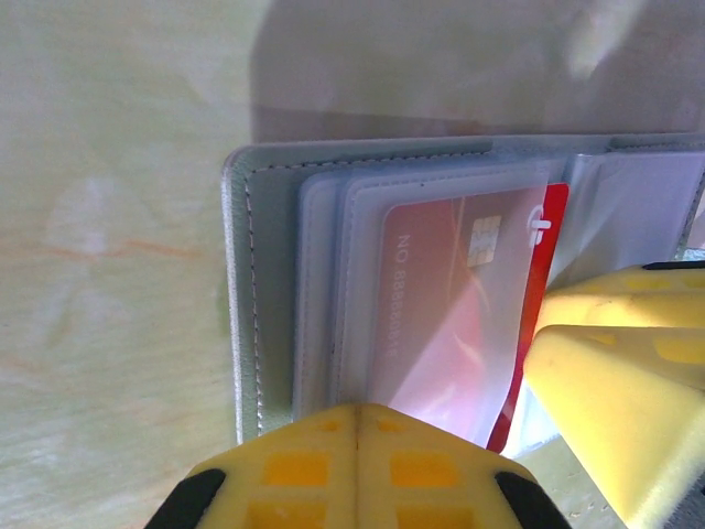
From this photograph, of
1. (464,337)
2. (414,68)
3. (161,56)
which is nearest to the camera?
(161,56)

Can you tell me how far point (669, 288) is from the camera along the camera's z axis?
11.0 cm

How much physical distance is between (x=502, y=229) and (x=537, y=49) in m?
0.040

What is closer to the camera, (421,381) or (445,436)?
(445,436)

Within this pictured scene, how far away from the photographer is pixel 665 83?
121 mm

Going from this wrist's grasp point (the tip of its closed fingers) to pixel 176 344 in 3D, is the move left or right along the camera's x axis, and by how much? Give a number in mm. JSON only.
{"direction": "left", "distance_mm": 32}

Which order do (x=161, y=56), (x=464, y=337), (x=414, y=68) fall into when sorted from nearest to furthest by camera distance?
(x=161, y=56), (x=414, y=68), (x=464, y=337)

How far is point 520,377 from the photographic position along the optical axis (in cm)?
12.1

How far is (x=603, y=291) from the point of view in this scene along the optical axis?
0.113 metres

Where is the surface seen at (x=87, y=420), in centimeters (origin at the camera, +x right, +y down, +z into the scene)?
(-4.6, 2.7, 7.4)

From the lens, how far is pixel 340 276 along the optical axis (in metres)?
0.078

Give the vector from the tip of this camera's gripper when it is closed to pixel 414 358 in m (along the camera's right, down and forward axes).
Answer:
(0.013, -0.009, 0.000)

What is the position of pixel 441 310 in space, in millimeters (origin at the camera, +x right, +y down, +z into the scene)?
(19, 10, 94)

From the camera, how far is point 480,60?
8.7cm

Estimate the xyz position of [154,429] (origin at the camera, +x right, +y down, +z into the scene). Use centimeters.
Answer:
(-3.7, 3.1, 8.1)

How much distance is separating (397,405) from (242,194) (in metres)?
0.058

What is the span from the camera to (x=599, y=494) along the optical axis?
0.221m

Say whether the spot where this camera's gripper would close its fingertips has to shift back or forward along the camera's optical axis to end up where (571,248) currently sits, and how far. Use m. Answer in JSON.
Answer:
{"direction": "forward", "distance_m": 0.019}

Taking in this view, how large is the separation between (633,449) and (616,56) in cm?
9.1

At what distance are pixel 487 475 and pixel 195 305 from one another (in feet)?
0.179

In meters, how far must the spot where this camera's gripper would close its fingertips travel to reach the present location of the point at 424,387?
0.017

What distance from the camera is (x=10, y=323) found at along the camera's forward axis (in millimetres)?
63

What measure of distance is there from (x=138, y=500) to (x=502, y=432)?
0.318 ft

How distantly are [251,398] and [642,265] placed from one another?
11.6 centimetres

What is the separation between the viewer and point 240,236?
74mm

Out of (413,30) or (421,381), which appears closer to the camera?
(413,30)

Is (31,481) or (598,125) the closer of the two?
(31,481)
